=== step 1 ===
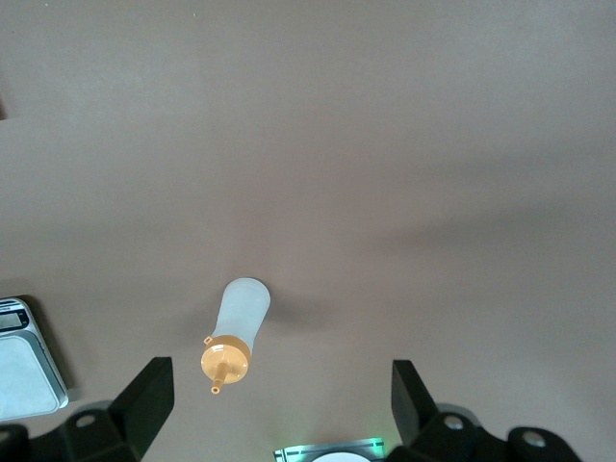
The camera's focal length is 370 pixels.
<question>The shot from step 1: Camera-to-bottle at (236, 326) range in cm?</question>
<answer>44.6 cm</answer>
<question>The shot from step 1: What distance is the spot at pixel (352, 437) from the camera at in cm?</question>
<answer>65.8 cm</answer>
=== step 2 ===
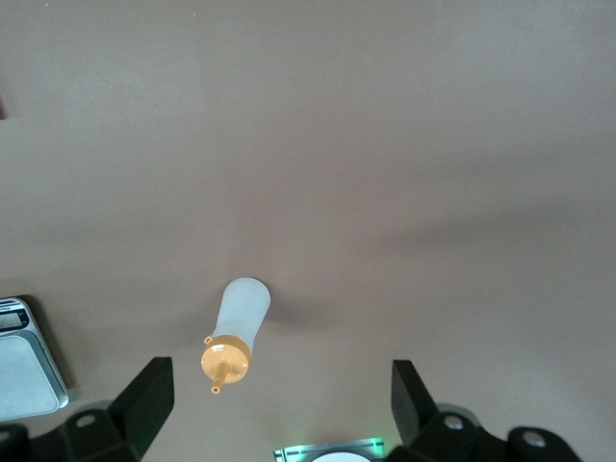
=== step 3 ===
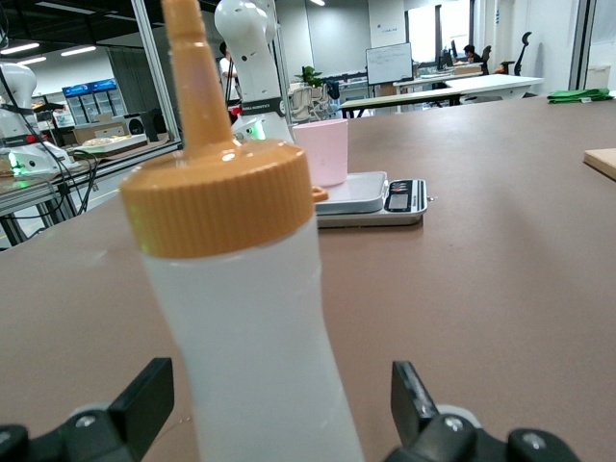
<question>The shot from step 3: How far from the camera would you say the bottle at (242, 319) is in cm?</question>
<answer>9.7 cm</answer>
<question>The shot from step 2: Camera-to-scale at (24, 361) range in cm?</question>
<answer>56.0 cm</answer>
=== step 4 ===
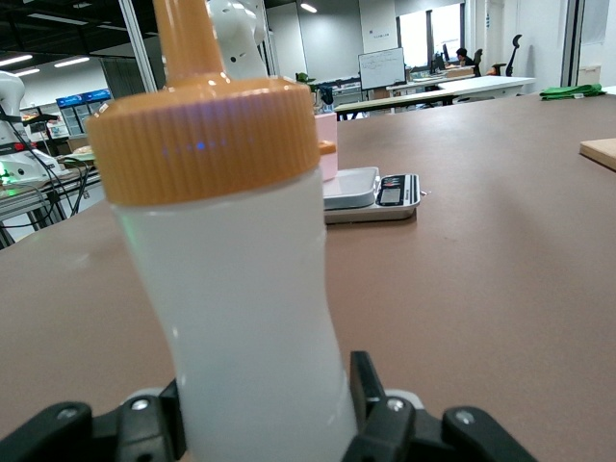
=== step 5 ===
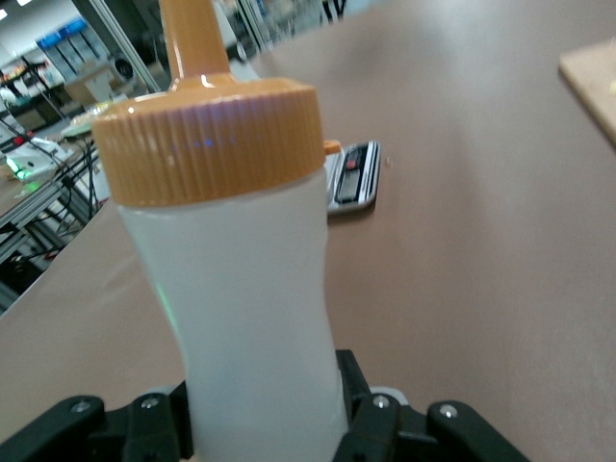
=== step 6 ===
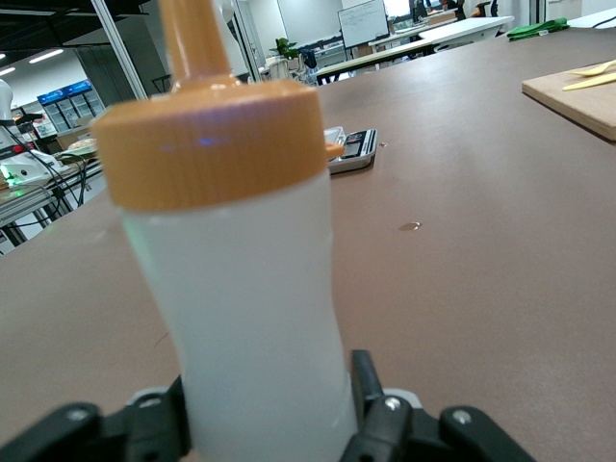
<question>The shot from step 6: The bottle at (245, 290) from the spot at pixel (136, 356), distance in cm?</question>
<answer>23.1 cm</answer>
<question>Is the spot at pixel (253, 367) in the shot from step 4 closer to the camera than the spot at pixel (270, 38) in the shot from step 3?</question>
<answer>Yes</answer>
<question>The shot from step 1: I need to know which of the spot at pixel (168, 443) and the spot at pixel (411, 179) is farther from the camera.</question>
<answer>The spot at pixel (168, 443)</answer>
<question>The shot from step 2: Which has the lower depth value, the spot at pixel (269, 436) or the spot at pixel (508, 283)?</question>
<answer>The spot at pixel (508, 283)</answer>
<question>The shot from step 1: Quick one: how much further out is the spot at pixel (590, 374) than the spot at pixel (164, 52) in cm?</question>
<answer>15.8 cm</answer>
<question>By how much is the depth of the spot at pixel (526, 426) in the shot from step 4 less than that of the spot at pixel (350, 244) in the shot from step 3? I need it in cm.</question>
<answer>25.3 cm</answer>
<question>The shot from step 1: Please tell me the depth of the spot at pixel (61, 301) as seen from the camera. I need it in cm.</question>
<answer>56.8 cm</answer>
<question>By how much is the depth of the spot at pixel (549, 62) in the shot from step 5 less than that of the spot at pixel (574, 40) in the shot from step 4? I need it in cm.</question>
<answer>86.0 cm</answer>
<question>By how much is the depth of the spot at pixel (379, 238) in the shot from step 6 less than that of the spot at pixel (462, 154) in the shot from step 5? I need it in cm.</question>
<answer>12.9 cm</answer>
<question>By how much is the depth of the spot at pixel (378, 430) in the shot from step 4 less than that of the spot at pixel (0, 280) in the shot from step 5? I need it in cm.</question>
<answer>112.2 cm</answer>
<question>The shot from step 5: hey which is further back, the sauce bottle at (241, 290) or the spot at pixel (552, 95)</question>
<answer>The spot at pixel (552, 95)</answer>
